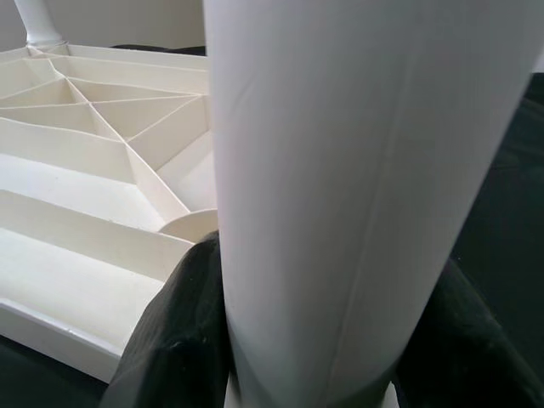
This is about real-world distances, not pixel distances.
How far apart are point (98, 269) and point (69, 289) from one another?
0.013m

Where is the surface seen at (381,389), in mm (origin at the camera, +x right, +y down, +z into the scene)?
(20, 35, 62)

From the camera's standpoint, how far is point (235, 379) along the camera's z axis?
65 mm

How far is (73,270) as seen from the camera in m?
0.153

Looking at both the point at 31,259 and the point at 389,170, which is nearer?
the point at 389,170

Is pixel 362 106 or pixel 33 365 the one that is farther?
pixel 33 365

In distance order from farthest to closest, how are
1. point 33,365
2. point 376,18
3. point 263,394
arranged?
1. point 33,365
2. point 263,394
3. point 376,18

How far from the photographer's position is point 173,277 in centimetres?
6.5

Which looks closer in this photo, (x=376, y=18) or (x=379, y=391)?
(x=376, y=18)

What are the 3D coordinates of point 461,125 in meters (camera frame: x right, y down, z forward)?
(0.027, -0.011, 0.048)

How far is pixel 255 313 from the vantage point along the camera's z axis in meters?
0.056

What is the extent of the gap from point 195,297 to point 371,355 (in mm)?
31

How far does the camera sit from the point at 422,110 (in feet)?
0.152

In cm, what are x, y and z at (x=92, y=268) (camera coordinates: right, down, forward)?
(-8.1, 3.1, 15.5)

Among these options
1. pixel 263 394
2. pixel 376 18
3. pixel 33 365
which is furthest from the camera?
pixel 33 365

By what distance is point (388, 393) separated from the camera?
0.064 meters

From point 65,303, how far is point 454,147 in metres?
0.152

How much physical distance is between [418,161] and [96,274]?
0.147 m

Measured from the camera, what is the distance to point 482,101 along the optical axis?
0.047 m

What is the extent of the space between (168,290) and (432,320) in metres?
0.046

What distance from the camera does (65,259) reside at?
159mm

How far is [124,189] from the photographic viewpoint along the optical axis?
0.195 metres
